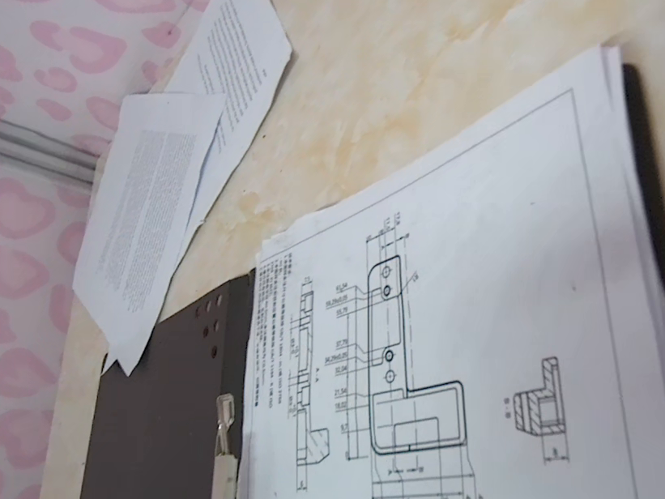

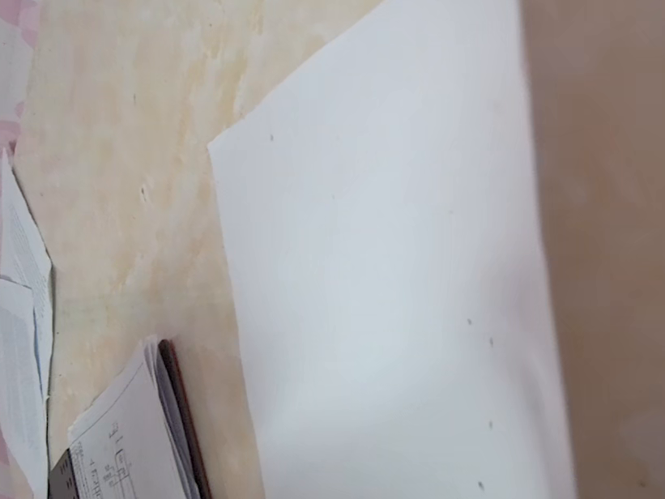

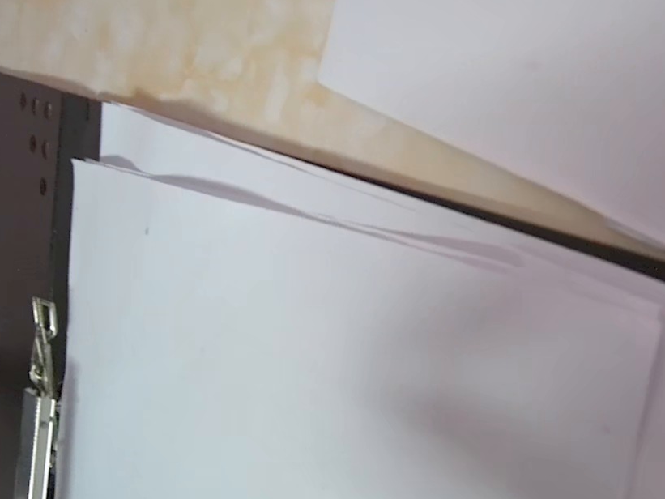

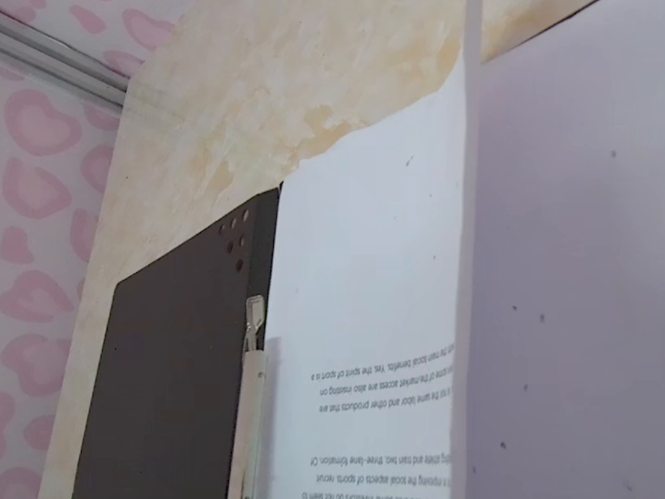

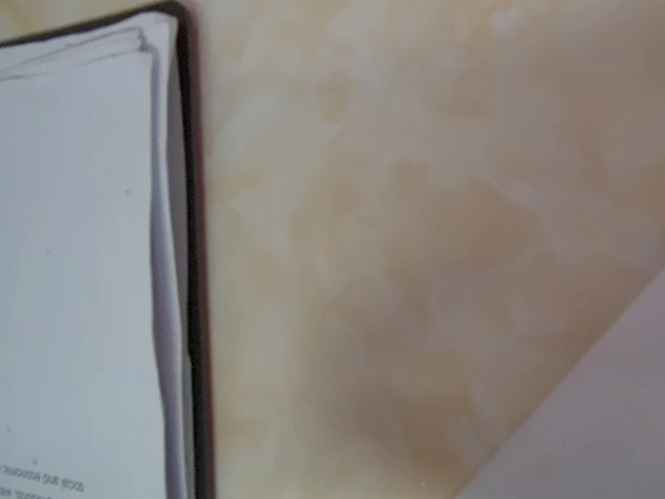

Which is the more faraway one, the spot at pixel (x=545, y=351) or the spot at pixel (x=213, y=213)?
spot at pixel (x=213, y=213)
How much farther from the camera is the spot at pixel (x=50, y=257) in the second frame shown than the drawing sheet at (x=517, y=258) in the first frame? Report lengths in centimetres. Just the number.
34.5
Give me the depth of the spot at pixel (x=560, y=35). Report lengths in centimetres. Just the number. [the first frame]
18.9
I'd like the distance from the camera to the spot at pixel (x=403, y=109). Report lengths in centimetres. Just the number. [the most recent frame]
11.7
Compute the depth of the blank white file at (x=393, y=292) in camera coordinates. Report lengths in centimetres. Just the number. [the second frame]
16.2
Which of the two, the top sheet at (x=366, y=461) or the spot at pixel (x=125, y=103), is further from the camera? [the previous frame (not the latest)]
spot at pixel (x=125, y=103)
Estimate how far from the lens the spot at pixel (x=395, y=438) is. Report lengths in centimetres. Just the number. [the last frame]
11.8
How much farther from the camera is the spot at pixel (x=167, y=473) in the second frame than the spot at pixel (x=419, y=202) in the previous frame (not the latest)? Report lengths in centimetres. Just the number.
9.6
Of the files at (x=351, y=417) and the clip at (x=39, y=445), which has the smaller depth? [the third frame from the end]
files
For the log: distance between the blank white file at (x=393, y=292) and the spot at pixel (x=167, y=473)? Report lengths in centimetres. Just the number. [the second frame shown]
21.6
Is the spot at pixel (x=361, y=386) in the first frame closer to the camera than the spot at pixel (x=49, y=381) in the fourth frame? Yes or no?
yes
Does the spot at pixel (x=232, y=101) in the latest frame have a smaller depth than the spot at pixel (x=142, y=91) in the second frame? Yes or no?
yes
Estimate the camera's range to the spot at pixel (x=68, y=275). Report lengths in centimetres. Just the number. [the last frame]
16.7
